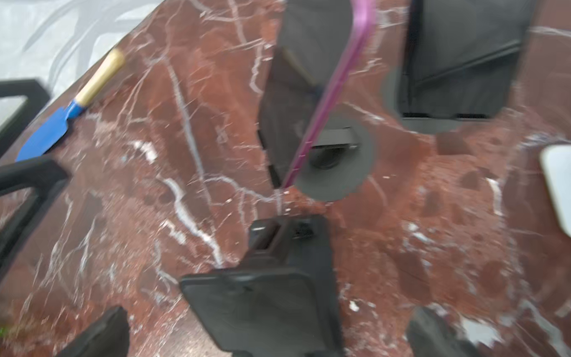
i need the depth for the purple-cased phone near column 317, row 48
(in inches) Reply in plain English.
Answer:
From where the picture was taken, the purple-cased phone near column 317, row 48 is about 5.6 in away.
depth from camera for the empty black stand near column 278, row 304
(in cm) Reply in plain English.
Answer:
Seen from the camera, the empty black stand near column 278, row 304 lies at a depth of 14.1 cm.
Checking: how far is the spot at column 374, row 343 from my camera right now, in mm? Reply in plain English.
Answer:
The spot at column 374, row 343 has a depth from the camera of 210 mm.
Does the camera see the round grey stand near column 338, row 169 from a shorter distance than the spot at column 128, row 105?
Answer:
Yes
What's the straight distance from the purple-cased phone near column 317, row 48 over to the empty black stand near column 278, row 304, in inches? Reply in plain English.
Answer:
In the real scene, the purple-cased phone near column 317, row 48 and the empty black stand near column 278, row 304 are separated by 4.8 in, point to point.
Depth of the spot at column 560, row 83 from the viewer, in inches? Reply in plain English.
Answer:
Seen from the camera, the spot at column 560, row 83 lies at a depth of 9.6 in.
